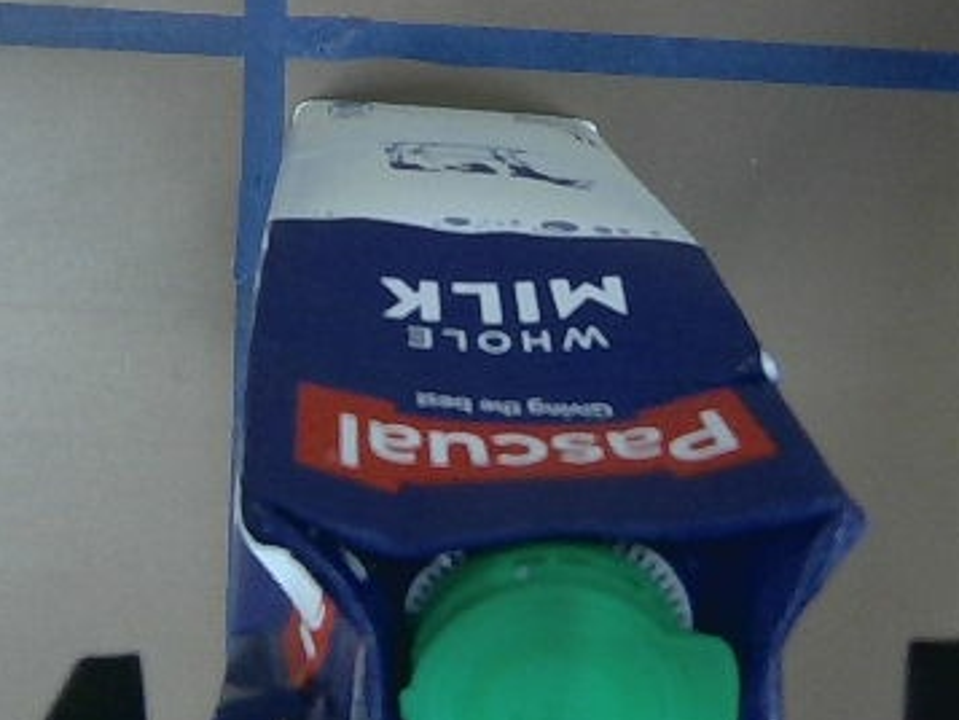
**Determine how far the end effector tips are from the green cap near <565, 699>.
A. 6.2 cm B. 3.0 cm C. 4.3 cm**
B. 3.0 cm

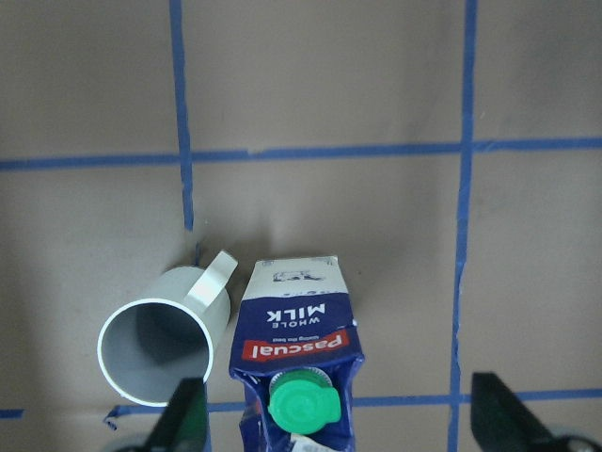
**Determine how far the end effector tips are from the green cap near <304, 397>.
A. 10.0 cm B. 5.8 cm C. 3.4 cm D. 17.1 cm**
B. 5.8 cm

